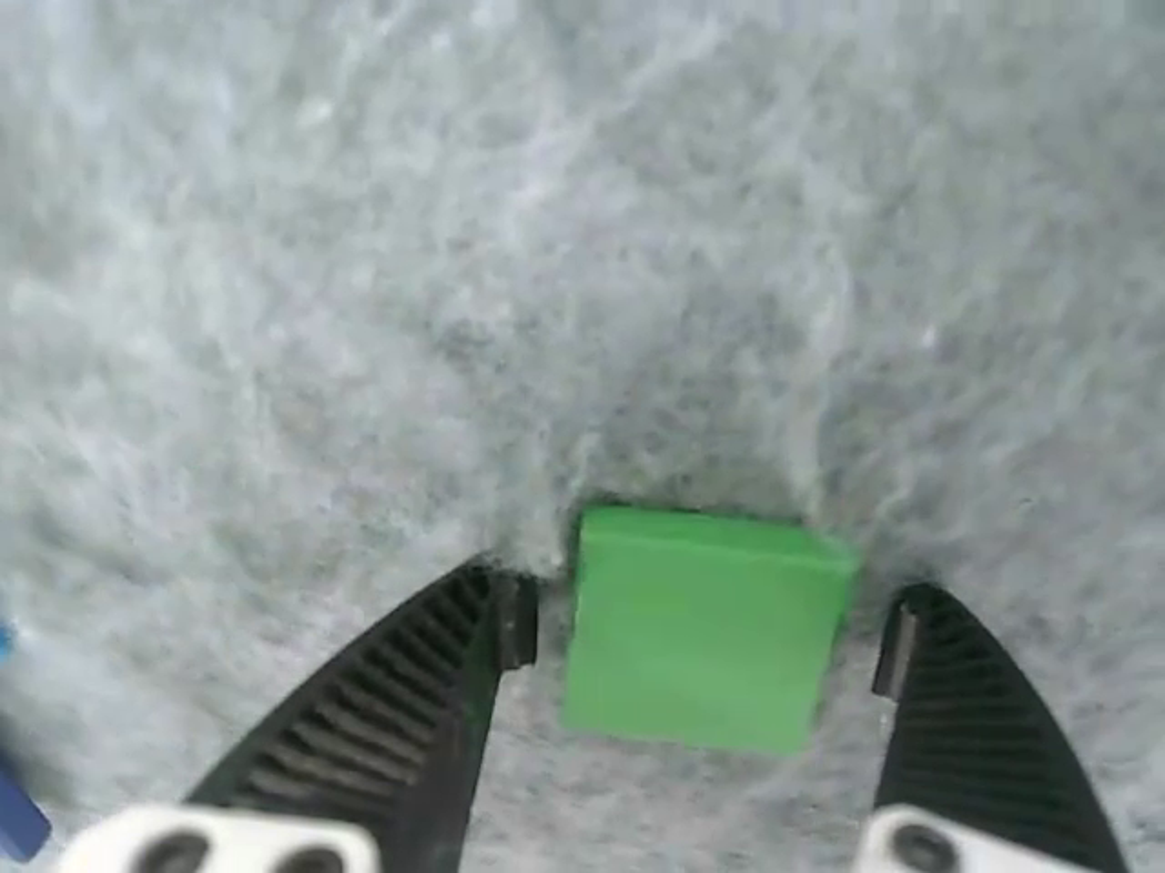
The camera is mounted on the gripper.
width of the green square @ <701, 628>? Answer: 35 millimetres.
